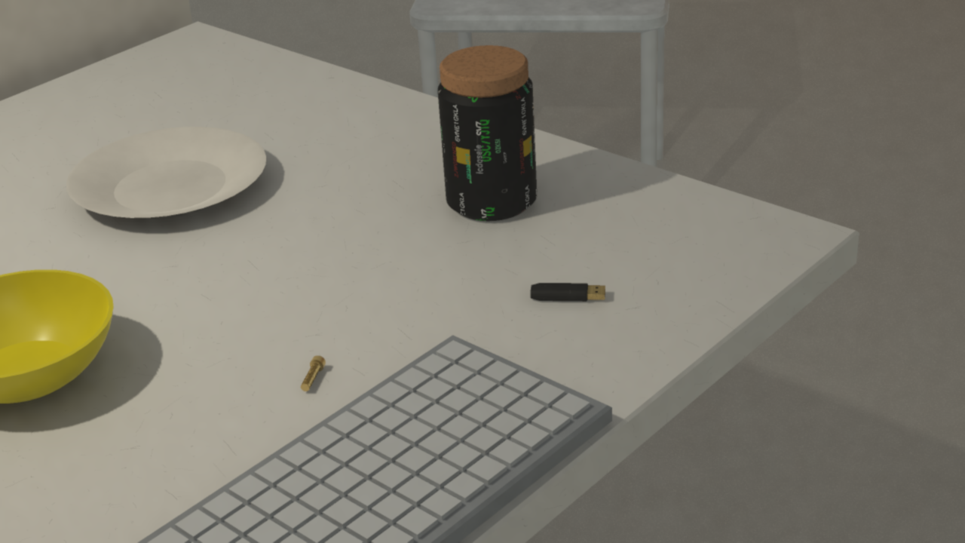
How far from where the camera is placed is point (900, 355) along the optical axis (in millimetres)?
2336

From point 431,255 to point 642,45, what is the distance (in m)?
1.461

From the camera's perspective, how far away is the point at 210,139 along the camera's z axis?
4.006ft

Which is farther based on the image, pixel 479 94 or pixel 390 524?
pixel 479 94

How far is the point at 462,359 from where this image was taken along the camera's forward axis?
91.7cm

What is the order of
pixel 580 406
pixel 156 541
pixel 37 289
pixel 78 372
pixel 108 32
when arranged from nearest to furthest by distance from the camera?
pixel 156 541
pixel 580 406
pixel 78 372
pixel 37 289
pixel 108 32

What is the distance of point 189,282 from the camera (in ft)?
3.446

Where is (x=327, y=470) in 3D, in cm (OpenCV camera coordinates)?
(-8.8, 11.3, 82.9)

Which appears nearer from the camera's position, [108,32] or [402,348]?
[402,348]

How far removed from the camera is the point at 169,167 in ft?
3.948

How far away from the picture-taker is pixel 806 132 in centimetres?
303.9

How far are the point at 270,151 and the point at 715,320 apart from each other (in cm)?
44.2

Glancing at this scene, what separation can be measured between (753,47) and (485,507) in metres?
2.791

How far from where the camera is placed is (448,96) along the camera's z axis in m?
1.060

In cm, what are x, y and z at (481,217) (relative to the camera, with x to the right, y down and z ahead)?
(-0.1, -4.0, 109.6)

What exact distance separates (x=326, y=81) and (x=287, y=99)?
0.050 m

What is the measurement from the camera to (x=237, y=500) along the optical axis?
31.94 inches
